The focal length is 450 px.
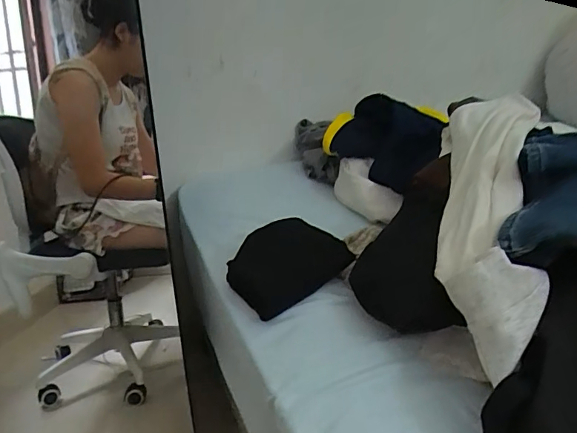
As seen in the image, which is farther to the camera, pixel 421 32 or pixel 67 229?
pixel 67 229

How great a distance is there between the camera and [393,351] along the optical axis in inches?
22.65

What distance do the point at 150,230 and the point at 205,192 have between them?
354mm

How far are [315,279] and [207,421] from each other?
582mm

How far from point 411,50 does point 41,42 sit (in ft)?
4.863

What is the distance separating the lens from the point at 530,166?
1.776ft

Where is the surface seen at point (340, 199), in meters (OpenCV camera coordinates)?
(0.104, -0.033, 0.901)

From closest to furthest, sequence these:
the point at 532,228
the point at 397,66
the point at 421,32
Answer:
the point at 532,228
the point at 421,32
the point at 397,66

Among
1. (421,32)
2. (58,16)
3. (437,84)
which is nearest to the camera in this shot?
(421,32)

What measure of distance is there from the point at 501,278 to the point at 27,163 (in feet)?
4.097

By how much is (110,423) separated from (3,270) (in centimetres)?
50.7

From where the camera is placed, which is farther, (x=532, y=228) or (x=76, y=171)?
(x=76, y=171)

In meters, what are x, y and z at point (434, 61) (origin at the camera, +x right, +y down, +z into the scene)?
(0.365, -0.390, 1.141)

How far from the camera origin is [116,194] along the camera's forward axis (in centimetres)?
119.5

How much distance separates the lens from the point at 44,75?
1869 mm

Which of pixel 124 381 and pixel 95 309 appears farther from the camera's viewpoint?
pixel 95 309

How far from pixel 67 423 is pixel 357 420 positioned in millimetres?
1089

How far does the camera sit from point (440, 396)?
0.527m

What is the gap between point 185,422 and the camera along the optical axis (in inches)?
48.51

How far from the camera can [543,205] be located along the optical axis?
20.18 inches

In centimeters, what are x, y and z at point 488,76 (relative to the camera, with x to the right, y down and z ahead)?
(55.0, -38.5, 125.3)

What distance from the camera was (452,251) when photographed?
0.557m

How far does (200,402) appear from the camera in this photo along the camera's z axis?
109.2 centimetres
